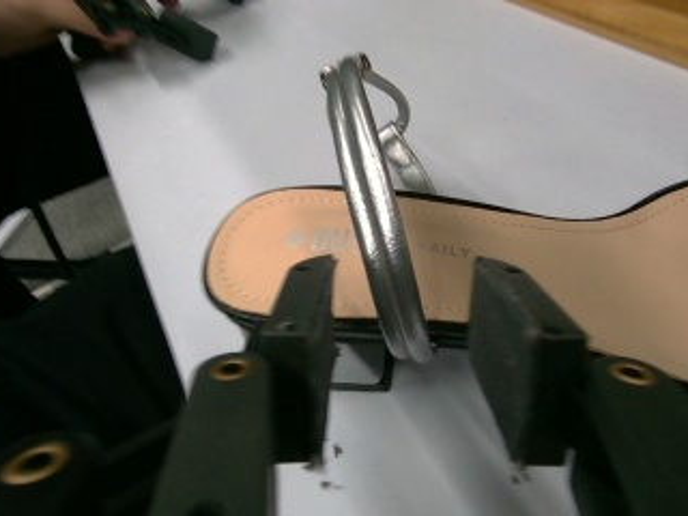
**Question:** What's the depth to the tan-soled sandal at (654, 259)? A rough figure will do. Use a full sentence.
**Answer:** The picture puts the tan-soled sandal at (654, 259) at a depth of 0.15 m.

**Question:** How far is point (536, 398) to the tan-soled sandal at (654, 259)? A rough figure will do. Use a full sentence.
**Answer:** From point (536, 398) to the tan-soled sandal at (654, 259) it is 0.11 m.

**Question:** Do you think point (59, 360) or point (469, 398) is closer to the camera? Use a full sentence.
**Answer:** Of point (59, 360) and point (469, 398), the lower depth value goes to point (469, 398).

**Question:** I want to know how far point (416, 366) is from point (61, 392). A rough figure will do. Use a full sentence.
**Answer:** Taking depth into account, point (416, 366) and point (61, 392) are 0.25 m apart.

